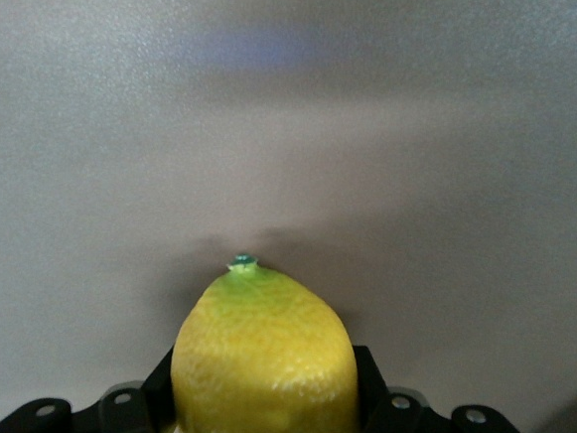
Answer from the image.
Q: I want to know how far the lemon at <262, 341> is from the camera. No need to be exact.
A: It's 108 millimeters away.
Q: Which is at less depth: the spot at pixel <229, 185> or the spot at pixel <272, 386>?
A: the spot at pixel <272, 386>
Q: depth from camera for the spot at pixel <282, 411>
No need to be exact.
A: Close to 103 millimeters.
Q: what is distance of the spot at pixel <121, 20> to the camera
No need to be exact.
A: Roughly 114 millimeters from the viewpoint.
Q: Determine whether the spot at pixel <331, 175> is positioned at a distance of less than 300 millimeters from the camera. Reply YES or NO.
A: YES
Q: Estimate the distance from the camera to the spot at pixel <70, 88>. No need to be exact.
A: Maybe 123 millimeters.
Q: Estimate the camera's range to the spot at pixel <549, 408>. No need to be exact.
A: 172 millimeters.
